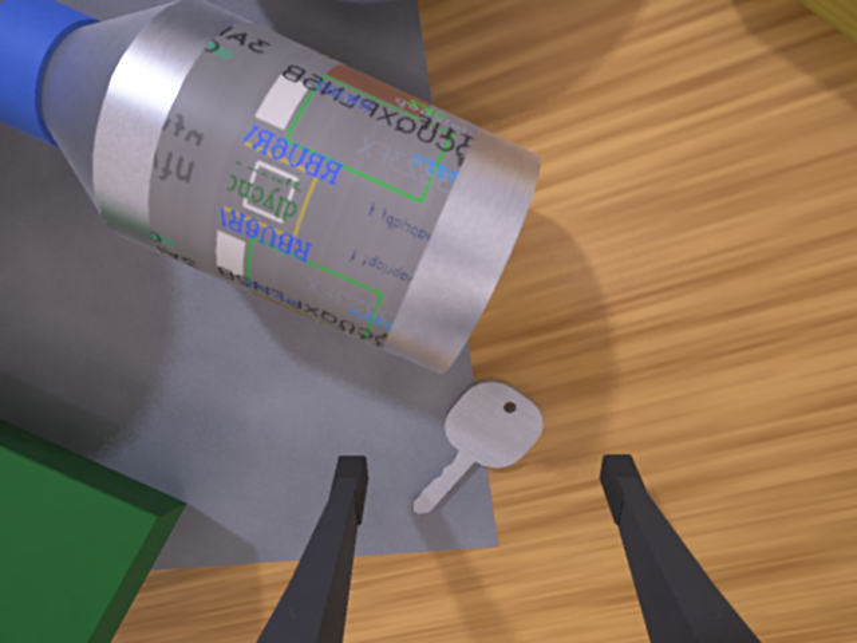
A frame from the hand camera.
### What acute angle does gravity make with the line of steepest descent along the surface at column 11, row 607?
55°

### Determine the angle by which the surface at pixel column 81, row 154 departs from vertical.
53°

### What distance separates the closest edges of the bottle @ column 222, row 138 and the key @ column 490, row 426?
2.5 centimetres

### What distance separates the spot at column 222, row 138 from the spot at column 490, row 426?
11.5 centimetres

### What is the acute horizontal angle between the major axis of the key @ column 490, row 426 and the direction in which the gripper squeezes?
53°

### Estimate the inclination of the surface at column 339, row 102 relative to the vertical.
39°

